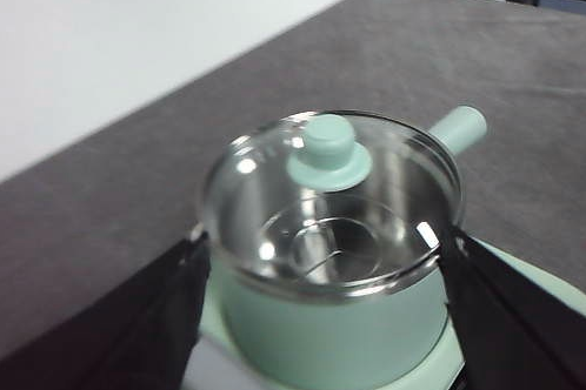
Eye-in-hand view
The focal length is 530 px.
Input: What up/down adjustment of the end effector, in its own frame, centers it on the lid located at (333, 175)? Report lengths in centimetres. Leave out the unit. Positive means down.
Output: 7
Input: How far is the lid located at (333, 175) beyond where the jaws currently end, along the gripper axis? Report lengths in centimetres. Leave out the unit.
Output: 16
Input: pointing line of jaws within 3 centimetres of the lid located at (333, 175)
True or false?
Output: False.
